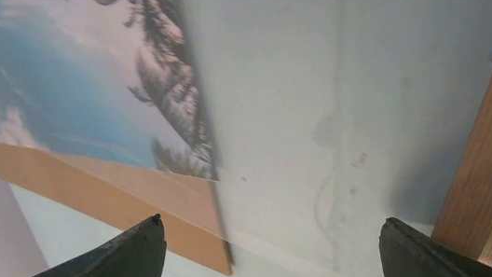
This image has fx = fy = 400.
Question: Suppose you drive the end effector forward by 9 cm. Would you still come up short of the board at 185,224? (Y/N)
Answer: N

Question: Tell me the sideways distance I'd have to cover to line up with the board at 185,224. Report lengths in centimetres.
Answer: left 5.4 cm

